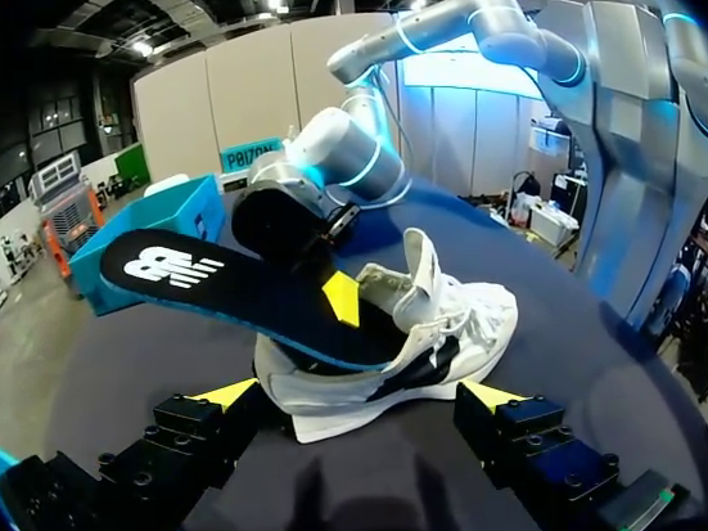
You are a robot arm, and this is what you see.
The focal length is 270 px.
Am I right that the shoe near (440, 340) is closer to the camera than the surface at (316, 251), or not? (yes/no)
yes

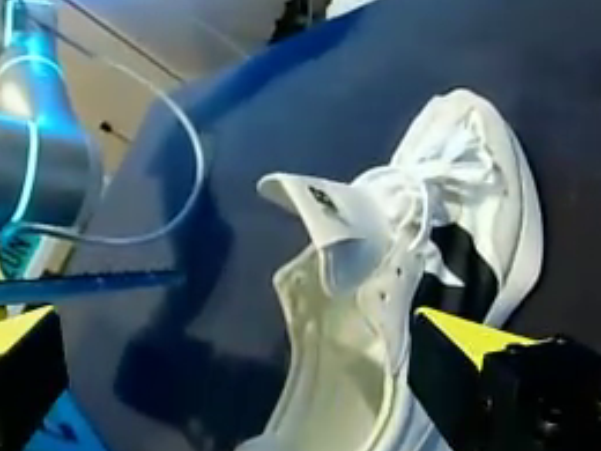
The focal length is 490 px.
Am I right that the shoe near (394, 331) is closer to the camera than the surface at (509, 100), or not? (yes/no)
yes

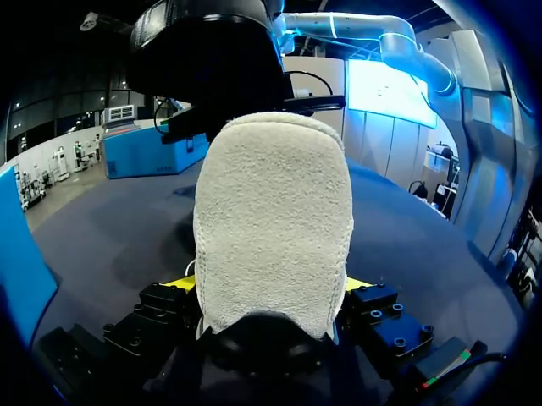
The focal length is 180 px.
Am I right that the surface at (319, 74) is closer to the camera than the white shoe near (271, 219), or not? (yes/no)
no

